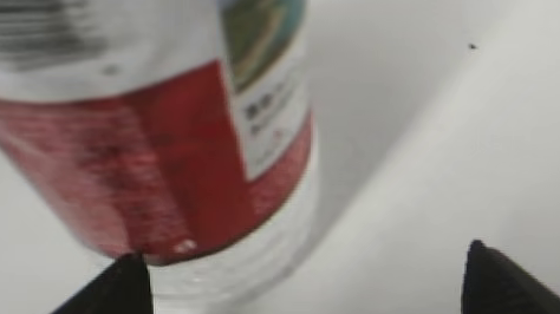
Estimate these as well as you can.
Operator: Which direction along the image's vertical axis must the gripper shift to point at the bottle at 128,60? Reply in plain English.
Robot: Go up to aim at the bottle at 128,60.
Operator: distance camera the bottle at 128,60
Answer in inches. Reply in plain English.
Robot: The bottle at 128,60 sits about 3.2 in away.
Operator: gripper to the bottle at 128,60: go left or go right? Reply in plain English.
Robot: Left for the bottle at 128,60.
